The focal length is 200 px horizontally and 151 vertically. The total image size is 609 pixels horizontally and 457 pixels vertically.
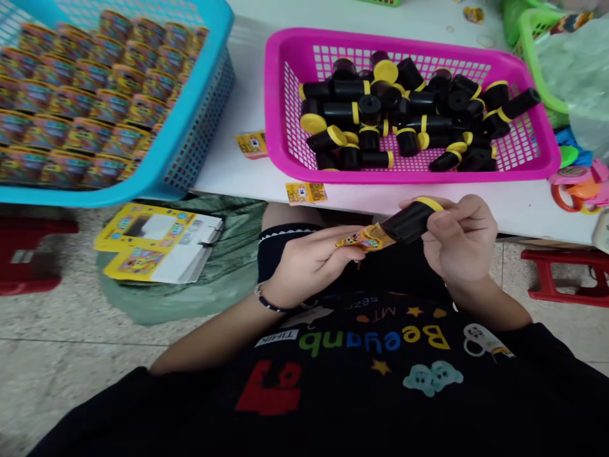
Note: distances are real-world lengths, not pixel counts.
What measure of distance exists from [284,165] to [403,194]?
167 millimetres

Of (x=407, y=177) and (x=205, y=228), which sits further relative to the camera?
(x=205, y=228)

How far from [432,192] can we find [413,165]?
6.7 cm

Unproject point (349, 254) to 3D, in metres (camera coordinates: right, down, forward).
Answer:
(0.036, 0.029, 0.170)

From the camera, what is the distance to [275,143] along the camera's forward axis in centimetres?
22.7

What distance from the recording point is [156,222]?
2.844 feet

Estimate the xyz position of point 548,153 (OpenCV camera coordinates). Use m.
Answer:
(0.297, -0.130, 0.162)

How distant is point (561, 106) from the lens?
16.8 centimetres

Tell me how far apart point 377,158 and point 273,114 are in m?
0.13

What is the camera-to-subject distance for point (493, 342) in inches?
5.57

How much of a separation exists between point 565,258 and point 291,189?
1283 mm

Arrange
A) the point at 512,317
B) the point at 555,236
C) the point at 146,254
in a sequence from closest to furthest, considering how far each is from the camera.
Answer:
the point at 512,317, the point at 555,236, the point at 146,254

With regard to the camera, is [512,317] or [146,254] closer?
[512,317]

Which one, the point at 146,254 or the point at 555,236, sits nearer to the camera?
the point at 555,236

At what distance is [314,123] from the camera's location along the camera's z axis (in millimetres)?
267

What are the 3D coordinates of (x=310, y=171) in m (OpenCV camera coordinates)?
(0.006, -0.074, 0.215)

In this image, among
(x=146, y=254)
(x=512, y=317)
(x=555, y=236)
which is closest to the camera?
(x=512, y=317)

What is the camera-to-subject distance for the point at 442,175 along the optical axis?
180mm

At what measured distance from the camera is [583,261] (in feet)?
1.71

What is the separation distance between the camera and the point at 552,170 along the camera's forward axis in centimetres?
15.4

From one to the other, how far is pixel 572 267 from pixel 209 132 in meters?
1.81

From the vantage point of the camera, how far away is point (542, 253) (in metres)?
0.68

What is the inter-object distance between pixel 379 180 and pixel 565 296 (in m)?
1.27
